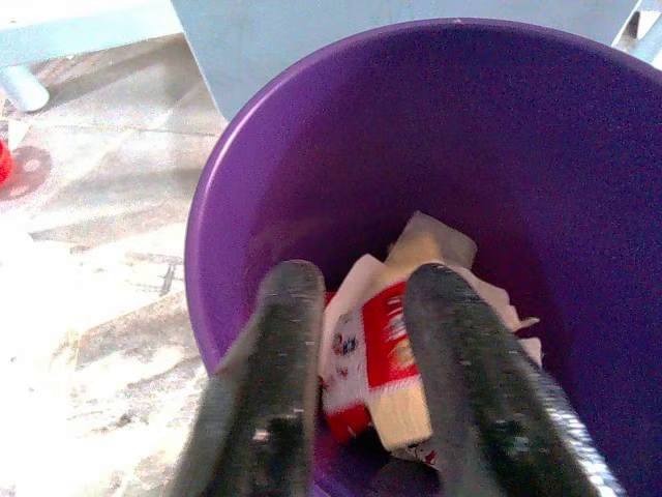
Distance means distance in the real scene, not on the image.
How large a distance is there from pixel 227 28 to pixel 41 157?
87.9 centimetres

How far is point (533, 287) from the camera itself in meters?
0.35

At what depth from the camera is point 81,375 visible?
2.468ft

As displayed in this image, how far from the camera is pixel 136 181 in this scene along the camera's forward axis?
0.93 meters

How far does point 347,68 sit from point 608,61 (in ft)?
0.49

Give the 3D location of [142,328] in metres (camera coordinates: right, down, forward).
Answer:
(-0.360, 0.150, 0.786)

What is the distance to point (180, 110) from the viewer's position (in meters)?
1.01

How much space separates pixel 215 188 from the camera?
0.20m

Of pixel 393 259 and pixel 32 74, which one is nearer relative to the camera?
pixel 393 259

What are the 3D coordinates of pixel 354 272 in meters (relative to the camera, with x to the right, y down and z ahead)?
(0.017, 0.021, 0.364)

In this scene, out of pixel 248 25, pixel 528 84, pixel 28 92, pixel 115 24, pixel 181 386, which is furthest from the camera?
pixel 28 92

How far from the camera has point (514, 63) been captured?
0.851 ft

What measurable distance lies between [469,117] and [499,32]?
0.191 feet

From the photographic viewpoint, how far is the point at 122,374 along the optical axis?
0.75m

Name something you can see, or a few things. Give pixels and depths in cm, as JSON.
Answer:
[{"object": "purple bin", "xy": [258, 187], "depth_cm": 24.2}]

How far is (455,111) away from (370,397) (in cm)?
20.8

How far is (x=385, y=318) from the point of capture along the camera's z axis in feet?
1.05

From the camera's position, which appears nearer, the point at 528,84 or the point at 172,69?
the point at 528,84
